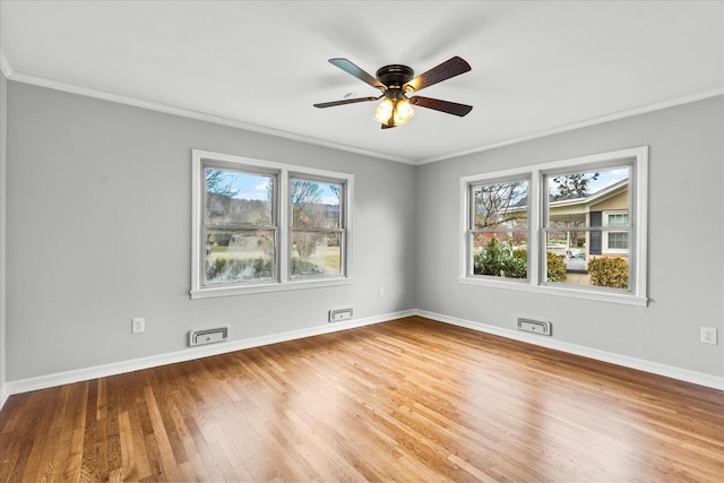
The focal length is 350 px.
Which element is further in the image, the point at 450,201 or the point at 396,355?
the point at 450,201

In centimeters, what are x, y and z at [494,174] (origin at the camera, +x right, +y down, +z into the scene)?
(179, -90, 469)

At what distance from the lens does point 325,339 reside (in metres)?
4.36

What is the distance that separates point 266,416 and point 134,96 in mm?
3044

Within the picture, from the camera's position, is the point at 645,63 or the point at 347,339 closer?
the point at 645,63

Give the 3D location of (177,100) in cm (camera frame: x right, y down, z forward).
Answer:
(-175, -134, 330)

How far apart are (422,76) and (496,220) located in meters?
3.10

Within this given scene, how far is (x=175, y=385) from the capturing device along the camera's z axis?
9.80ft

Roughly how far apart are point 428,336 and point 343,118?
113 inches

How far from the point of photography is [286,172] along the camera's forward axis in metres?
4.32

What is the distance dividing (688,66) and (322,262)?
13.3 ft

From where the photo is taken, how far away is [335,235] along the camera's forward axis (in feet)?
16.2

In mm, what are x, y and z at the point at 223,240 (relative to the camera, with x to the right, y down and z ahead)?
(-1575, -13, 3959)

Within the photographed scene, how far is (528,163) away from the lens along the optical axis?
14.3 ft

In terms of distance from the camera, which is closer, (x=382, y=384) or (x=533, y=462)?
(x=533, y=462)

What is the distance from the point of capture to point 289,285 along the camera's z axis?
14.2 feet

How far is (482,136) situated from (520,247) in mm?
1526

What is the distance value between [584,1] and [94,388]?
173 inches

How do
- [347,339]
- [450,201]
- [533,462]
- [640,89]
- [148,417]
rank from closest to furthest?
[533,462], [148,417], [640,89], [347,339], [450,201]

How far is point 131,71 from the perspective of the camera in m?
2.75

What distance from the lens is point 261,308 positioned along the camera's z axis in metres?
4.13

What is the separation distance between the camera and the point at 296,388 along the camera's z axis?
2.94 metres

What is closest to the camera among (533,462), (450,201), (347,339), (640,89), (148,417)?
(533,462)
